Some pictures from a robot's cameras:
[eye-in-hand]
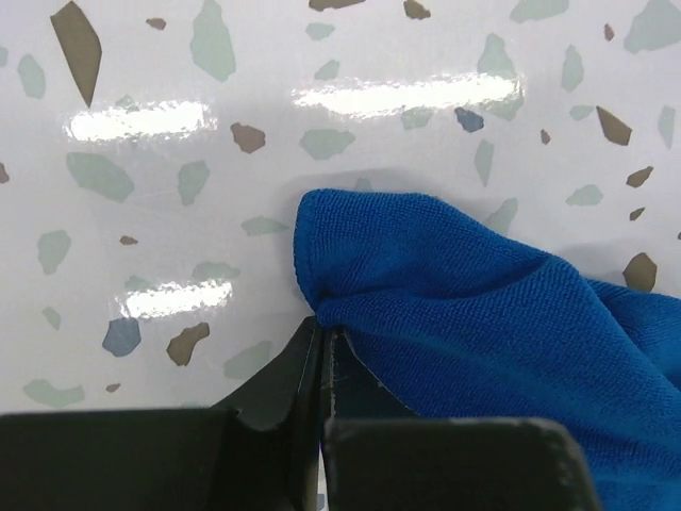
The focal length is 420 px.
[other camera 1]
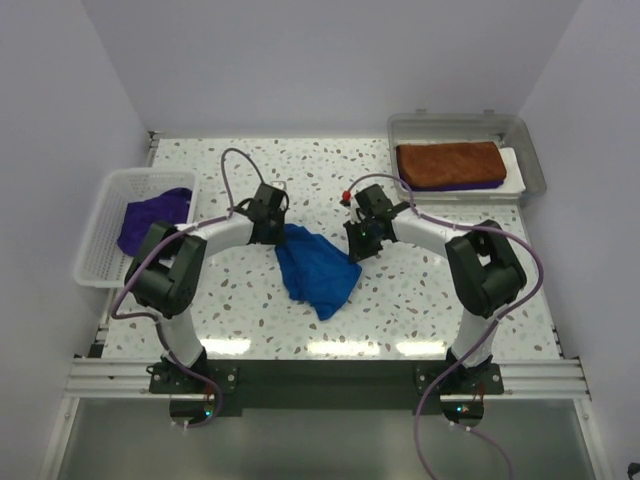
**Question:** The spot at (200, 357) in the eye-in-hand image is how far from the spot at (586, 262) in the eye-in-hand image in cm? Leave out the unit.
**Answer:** 15.0

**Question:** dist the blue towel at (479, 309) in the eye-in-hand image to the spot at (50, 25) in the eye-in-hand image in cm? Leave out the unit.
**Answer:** 14.9

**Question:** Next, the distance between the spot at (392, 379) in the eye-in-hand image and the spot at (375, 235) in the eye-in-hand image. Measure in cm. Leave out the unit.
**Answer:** 4.8

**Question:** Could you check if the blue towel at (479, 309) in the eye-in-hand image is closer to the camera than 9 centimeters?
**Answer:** No.

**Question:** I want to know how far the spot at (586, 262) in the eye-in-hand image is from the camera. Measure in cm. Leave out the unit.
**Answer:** 15.9

